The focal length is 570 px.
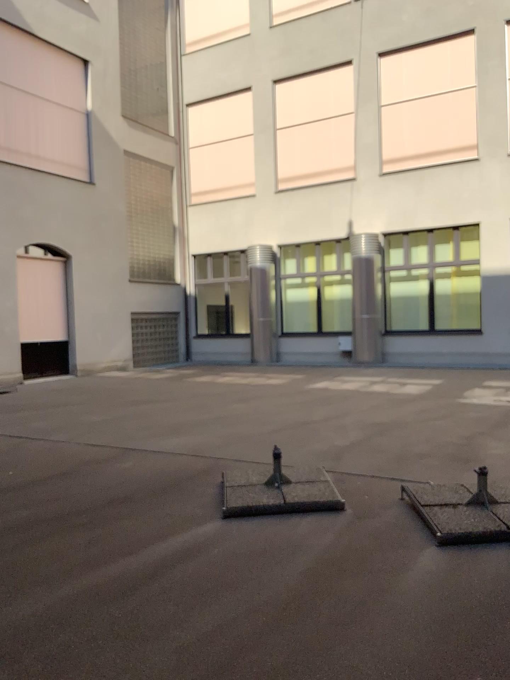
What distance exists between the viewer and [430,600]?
2797mm

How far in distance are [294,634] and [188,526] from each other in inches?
58.2

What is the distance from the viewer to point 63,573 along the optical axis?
3.26 meters

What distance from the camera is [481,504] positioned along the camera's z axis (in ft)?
12.2

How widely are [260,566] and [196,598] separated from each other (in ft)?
1.51

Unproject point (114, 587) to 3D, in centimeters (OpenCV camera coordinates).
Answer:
(-76, 133, 307)

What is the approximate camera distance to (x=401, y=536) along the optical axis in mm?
3555

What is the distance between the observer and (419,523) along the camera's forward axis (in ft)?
12.2

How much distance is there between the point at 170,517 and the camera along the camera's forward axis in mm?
4051

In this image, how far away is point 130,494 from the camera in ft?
14.9

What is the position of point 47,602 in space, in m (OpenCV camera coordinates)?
(-1.07, 1.36, 2.94)

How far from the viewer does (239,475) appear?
16.0 ft

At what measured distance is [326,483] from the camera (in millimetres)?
4469

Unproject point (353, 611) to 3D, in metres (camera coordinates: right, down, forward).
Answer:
(0.46, 1.30, 2.73)
